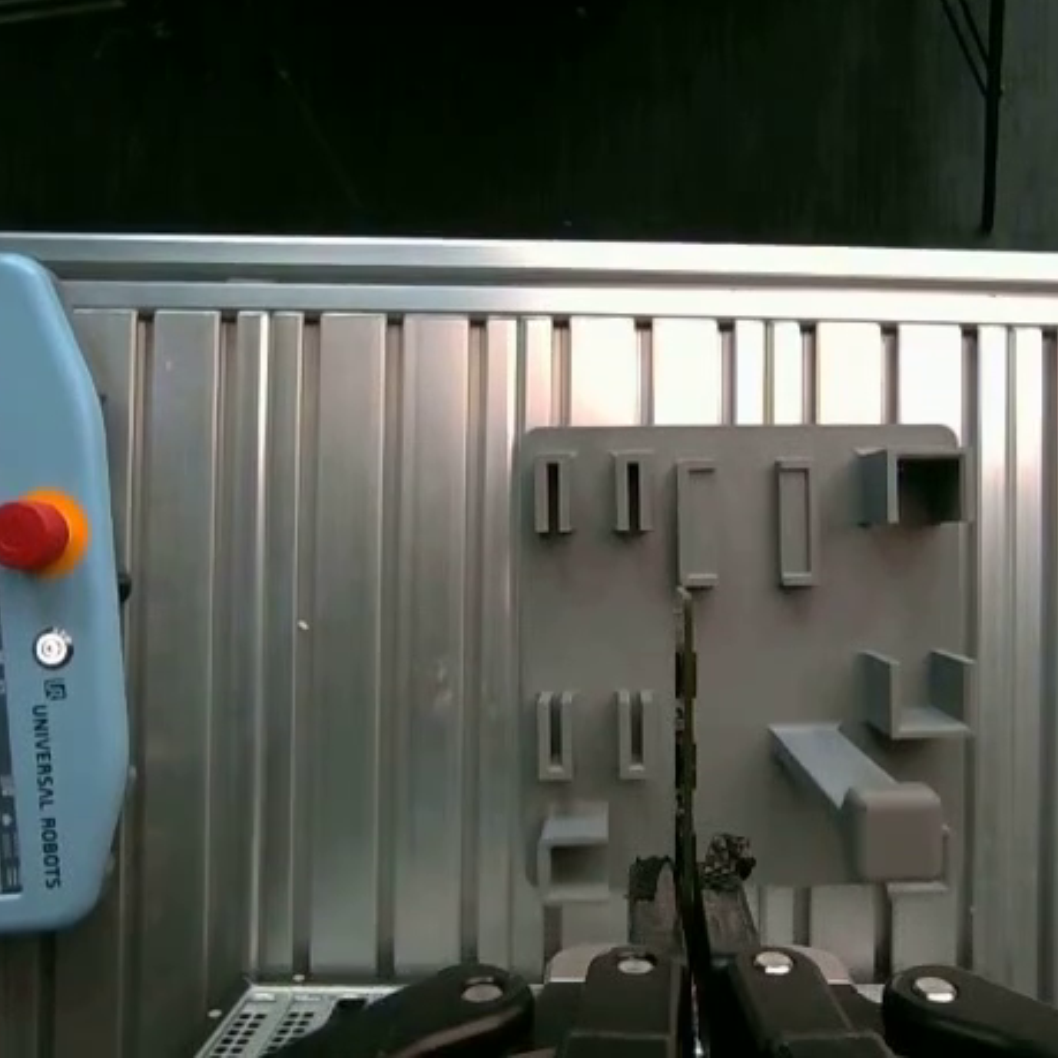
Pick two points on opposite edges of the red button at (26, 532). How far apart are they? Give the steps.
Actual span ≈ 2.8 cm
Opposite edges: (26, 501), (26, 570)
Apparent span = 570 - 501 = 69 px
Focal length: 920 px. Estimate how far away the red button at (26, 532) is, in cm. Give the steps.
Depth = focal length · actual span / apparent span = 920 · 2.8 / 69 = 37.3 cm
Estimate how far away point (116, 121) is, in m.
1.247
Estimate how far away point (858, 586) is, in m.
0.432
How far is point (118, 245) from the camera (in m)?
0.431
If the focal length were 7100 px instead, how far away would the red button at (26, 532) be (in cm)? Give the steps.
Depth = focal length · actual span / apparent span = 7100 · 2.8 / 69 = 288.1 cm
